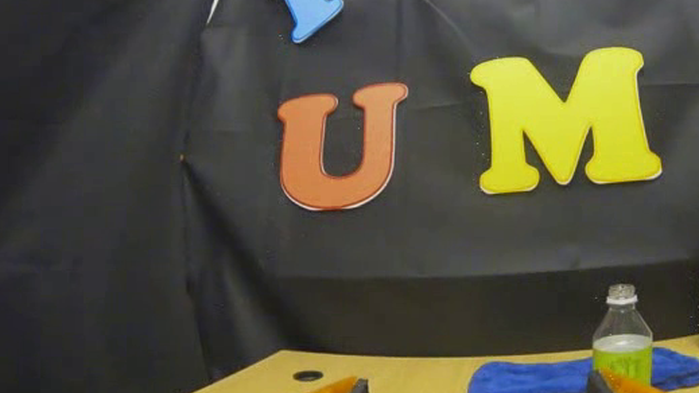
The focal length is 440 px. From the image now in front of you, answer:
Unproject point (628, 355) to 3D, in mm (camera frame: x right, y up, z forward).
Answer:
(225, -157, 283)

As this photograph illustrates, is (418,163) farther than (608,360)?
Yes

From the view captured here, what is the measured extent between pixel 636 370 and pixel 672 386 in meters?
0.226

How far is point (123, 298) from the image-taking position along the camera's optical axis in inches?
33.49

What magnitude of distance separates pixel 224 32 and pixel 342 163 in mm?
594

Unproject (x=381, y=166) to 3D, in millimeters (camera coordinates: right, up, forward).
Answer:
(64, 69, 862)

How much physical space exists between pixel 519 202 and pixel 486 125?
180 mm

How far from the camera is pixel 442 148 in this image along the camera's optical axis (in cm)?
81.2

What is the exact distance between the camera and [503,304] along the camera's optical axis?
0.705 metres

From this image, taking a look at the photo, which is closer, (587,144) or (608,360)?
(608,360)

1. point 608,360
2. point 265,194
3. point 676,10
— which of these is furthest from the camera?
point 265,194

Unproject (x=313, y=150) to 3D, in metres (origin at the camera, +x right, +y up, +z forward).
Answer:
(-0.082, 0.114, 0.938)

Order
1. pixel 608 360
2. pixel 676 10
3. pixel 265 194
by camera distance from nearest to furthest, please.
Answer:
pixel 608 360 < pixel 676 10 < pixel 265 194

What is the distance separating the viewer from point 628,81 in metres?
0.647

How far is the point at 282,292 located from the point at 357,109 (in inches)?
18.63

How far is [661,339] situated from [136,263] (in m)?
1.093

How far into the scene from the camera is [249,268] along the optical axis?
37.59 inches

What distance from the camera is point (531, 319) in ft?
2.238

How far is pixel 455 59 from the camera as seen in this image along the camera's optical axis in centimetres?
82.5

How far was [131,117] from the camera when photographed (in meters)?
0.941

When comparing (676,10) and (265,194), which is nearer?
(676,10)

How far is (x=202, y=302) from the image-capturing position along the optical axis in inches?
38.63

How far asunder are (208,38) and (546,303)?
113.4 cm
